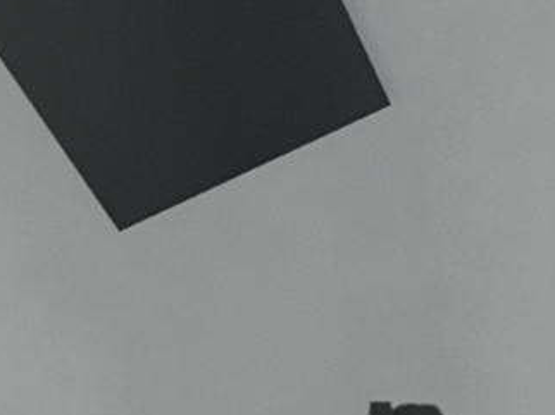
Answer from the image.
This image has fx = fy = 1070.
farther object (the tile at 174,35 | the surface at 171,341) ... the surface at 171,341
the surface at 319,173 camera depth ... 11 inches
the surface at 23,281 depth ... 12 inches
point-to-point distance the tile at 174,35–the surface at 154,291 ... 3 inches
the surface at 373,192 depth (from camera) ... 12 inches
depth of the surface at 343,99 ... 11 inches
